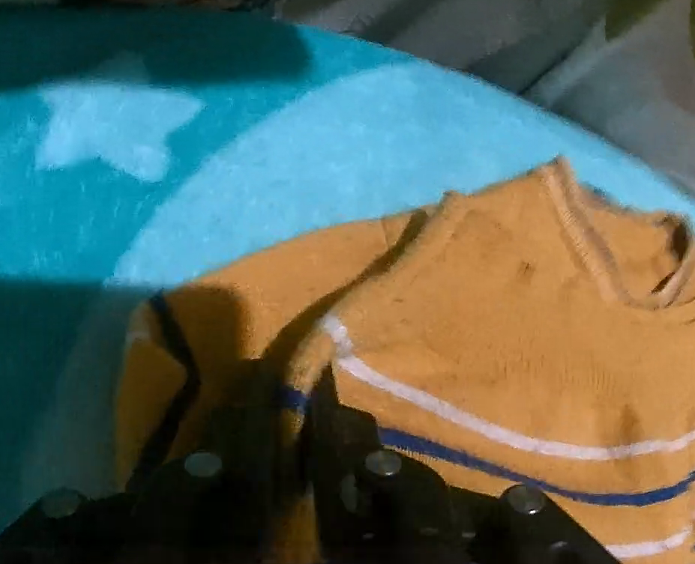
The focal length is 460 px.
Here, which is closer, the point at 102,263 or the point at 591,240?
the point at 102,263

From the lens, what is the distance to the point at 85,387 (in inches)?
4.36

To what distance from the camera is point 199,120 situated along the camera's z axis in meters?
0.143

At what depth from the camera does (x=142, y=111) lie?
0.444 feet

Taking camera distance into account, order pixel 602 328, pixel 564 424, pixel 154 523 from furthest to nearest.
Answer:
1. pixel 602 328
2. pixel 564 424
3. pixel 154 523

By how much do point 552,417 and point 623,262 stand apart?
0.311ft

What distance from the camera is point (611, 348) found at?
0.171 m

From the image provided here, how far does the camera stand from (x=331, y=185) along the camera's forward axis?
0.157 m

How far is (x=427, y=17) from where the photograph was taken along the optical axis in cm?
22.8

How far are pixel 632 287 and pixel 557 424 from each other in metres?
0.091

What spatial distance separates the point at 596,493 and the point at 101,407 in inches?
6.94

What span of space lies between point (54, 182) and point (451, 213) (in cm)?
12.9

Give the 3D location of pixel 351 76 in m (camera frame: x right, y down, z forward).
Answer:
(0.003, -0.083, 0.174)

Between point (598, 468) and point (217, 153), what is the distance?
184 millimetres

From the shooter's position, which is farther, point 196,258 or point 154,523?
point 196,258

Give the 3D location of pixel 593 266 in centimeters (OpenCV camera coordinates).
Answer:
(10.7, -0.5, 17.9)

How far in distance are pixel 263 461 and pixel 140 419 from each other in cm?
3.8

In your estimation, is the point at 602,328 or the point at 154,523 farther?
the point at 602,328

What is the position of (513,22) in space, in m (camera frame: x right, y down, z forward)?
(0.098, -0.143, 0.218)

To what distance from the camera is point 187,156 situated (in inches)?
5.46

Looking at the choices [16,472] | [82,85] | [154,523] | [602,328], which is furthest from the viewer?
[602,328]

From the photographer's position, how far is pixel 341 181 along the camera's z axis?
6.24 inches

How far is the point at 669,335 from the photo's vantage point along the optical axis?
0.192m
